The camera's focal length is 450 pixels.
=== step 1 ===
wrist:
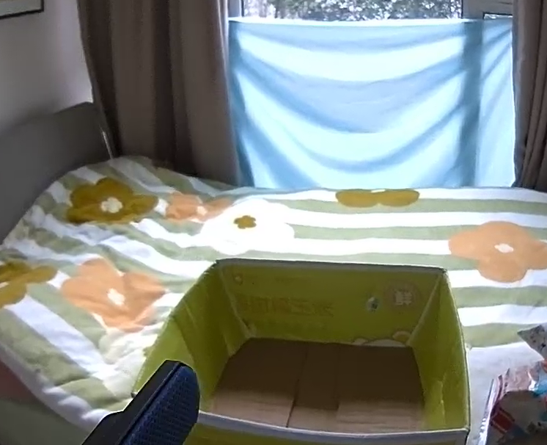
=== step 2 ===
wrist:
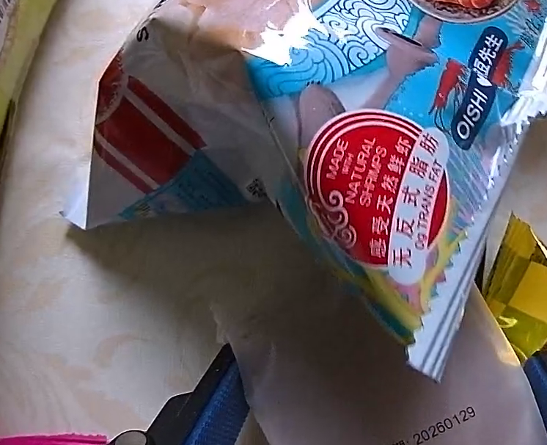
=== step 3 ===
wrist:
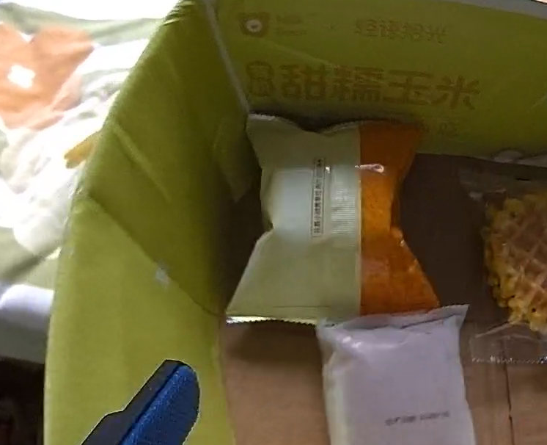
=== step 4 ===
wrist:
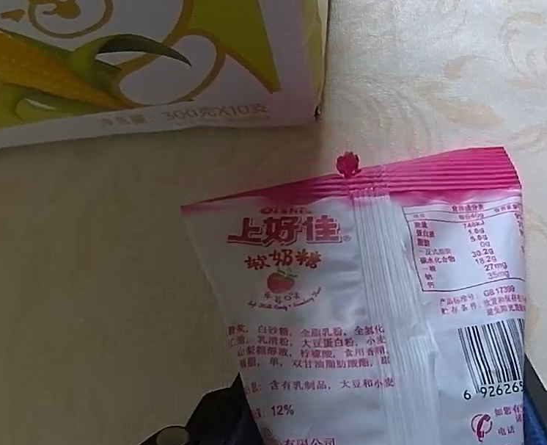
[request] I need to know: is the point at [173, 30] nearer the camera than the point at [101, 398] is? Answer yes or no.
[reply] yes
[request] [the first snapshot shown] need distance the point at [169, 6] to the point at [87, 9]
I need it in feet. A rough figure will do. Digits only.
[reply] 1
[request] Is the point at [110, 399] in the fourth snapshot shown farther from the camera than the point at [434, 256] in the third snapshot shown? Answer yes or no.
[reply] no
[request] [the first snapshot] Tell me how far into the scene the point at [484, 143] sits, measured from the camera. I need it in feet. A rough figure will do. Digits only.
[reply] 5
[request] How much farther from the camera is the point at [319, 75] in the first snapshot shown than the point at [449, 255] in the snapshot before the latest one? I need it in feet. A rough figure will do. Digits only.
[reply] 5
